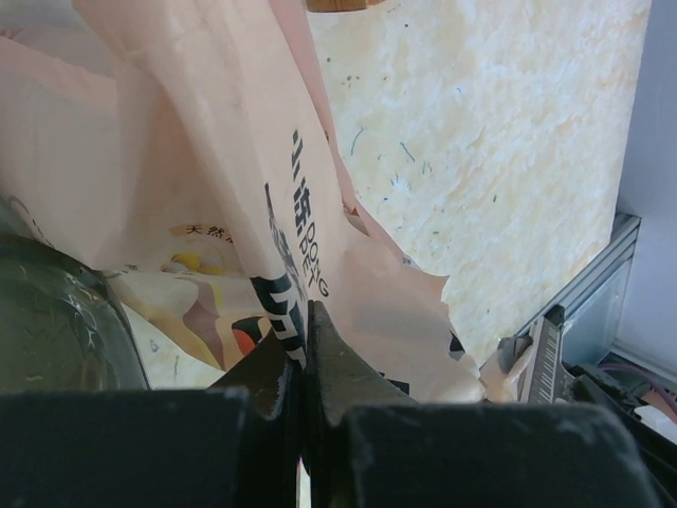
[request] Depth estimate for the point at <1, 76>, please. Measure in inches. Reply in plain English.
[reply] The camera is 6.0 inches from the point at <1, 76>.
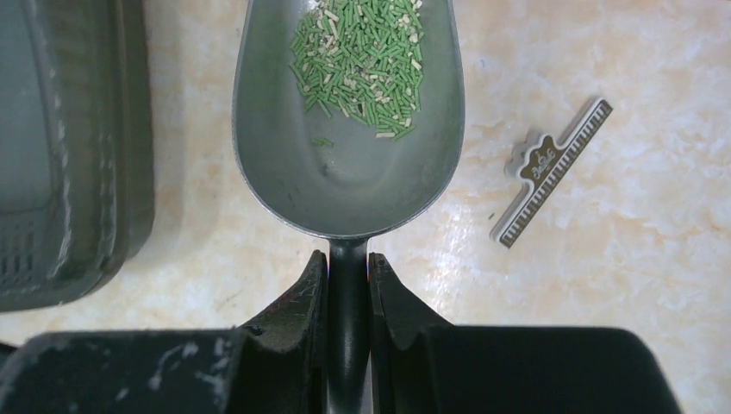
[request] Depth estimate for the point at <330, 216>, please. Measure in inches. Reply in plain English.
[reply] The camera is 5.4 inches from the point at <330, 216>.
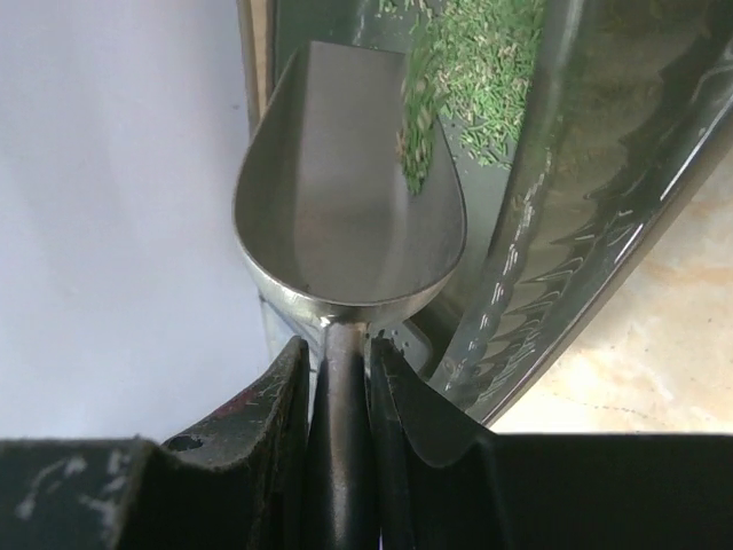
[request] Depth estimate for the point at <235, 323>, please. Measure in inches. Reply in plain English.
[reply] The camera is 29.7 inches from the point at <235, 323>.
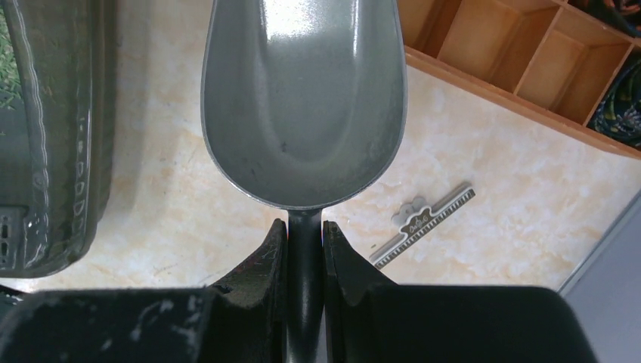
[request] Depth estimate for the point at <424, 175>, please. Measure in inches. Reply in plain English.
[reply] The camera is 14.7 inches from the point at <424, 175>.
